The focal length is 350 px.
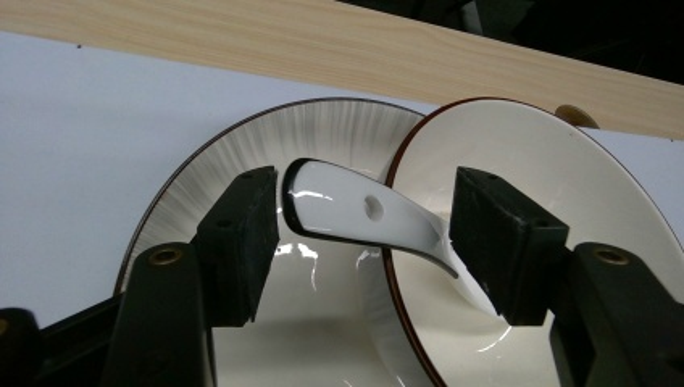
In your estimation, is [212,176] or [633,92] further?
[633,92]

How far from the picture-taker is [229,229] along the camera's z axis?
68 millimetres

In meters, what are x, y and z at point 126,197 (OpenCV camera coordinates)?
(-0.090, 0.002, 0.145)

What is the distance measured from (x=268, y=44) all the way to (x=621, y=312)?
231 mm

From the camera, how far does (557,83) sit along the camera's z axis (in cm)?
31.2

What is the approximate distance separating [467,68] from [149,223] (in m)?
0.259

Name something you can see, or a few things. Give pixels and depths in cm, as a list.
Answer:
- white spoon (355, 213): 7.6 cm
- bowl (547, 194): 14.3 cm
- plate (210, 170): 13.3 cm

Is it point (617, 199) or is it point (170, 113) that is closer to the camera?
point (617, 199)

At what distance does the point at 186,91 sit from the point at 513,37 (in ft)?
4.798

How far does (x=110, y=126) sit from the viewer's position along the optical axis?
0.509 feet

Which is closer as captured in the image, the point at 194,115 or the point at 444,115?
the point at 444,115

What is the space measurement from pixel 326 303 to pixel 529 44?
1.424m

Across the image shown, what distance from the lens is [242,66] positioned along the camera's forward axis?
0.216 meters

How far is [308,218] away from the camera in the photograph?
0.226ft

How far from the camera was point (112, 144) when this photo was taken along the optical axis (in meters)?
0.152

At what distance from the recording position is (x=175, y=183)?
4.81 inches

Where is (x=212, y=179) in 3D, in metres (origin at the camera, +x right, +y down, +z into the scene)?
(-0.050, -0.005, 0.134)

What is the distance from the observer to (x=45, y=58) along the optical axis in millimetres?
159
